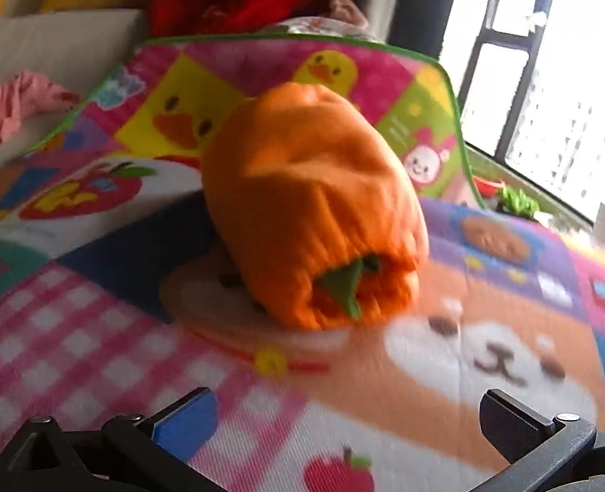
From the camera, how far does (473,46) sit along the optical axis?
304.8 cm

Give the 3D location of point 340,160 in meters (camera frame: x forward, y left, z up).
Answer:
(0.254, -0.023, 0.054)

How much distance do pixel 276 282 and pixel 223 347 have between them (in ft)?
0.149

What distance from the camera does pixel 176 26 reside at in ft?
3.233

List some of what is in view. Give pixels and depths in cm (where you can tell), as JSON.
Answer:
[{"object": "colourful play mat", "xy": [502, 381]}, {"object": "orange garment", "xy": [313, 200], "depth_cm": 20.6}, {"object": "pink garment", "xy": [11, 106]}]

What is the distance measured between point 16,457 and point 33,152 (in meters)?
0.708

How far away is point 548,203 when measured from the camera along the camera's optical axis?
87.74 inches

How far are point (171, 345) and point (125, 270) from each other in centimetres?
7.6

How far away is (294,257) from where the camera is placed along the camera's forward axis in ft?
0.659

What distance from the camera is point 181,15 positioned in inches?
38.85

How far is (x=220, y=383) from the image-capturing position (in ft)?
0.612

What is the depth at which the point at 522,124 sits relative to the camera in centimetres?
262.4

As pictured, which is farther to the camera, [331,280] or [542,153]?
[542,153]

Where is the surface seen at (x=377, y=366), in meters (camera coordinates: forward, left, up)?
(0.218, -0.041, -0.066)

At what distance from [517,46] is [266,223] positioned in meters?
3.224

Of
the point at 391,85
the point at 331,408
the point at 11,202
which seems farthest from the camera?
the point at 391,85

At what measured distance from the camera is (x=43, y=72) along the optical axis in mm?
959

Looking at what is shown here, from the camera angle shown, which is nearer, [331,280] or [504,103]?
[331,280]
